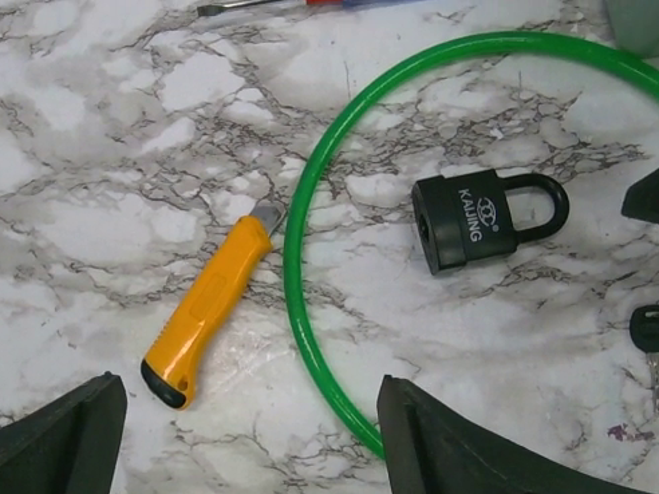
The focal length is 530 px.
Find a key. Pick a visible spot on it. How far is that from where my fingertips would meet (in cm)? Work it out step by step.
Where the fingertips would meet: at (251, 390), depth ≈ 14.9 cm
Key: at (655, 324), depth ≈ 30.4 cm
Ahead = object depth - fingertip depth = 30.4 - 14.9 = 15.5 cm
Right of the fingertips ≈ 22.9 cm
Down from the fingertips ≈ -1.8 cm
Distance = √(ahead² + right² + down²) = √(15.5² + 22.9² + (-1.8)²) = 27.7 cm
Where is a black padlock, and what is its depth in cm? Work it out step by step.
Position in the image: (462, 213)
Edge pixels: (418, 230), (564, 191)
Apparent span = √((564 - 418)² + (230 - 191)²) = 151 px
Actual span ≈ 9.0 cm
Distance = focal length · actual span / apparent span = 530 · 9.0 / 151 = 31.6 cm
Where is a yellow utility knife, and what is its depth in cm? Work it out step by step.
Position in the image: (170, 364)
Edge pixels: (159, 396), (261, 204)
Apparent span = √((261 - 159)² + (396 - 204)²) = 217 px
Actual span ≈ 13.8 cm
Distance = focal length · actual span / apparent span = 530 · 13.8 / 217 = 33.7 cm
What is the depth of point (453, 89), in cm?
34.1
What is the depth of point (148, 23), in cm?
37.4
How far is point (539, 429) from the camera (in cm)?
31.0
